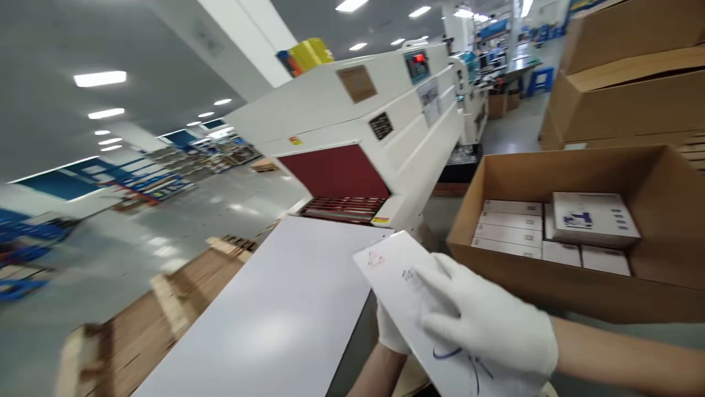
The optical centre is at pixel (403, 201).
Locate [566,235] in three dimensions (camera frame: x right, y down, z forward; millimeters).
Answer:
(663, 185, 705)

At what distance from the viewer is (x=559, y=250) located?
28.75 inches

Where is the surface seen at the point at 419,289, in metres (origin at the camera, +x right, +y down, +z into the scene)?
(0.023, 0.169, 0.250)

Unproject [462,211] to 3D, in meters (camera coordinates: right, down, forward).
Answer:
(0.196, 0.043, 0.579)

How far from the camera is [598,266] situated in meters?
0.600

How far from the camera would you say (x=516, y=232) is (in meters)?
0.842

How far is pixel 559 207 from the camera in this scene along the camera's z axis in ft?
2.506

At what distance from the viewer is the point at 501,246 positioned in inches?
31.94

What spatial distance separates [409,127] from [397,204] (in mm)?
409

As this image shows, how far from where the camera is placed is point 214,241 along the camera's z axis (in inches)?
78.80

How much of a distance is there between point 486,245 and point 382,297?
0.740 m

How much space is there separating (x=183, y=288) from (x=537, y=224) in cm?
315.9

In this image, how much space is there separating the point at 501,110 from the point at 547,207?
2.703 m

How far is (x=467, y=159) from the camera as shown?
1.526m

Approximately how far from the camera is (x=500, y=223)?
0.898m

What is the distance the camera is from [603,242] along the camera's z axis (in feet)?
2.172

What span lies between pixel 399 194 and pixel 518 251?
2.065ft
